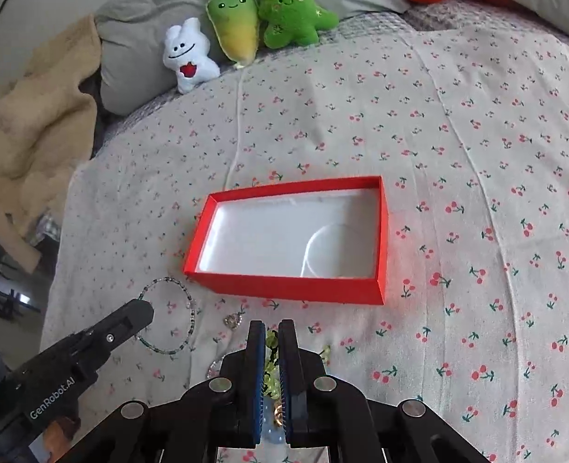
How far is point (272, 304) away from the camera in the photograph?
0.870 feet

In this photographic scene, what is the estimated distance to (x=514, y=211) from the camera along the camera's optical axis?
20.7cm

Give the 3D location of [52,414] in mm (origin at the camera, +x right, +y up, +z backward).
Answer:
(-102, -77, -74)

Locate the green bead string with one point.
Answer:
[270,372]

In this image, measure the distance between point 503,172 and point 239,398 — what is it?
0.311 m

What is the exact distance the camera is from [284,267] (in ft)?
0.789

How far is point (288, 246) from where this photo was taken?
0.249 meters

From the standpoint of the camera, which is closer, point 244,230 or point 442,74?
point 244,230

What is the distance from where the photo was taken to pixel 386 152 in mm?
300

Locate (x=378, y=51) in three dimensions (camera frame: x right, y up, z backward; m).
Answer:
(0.147, 0.282, -0.365)

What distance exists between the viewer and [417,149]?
0.945 feet

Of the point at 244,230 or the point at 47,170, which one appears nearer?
the point at 244,230

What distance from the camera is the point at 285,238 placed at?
0.833ft

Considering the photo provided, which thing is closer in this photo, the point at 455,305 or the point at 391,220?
the point at 455,305

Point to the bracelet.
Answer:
(178, 324)

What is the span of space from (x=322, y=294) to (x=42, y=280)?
139.2 cm

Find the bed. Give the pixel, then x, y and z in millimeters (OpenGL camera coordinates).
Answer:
(502, 207), at (208, 28, -214)

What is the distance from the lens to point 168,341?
0.277 meters

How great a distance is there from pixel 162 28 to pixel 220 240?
0.664 metres

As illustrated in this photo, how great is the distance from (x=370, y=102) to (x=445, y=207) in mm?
185
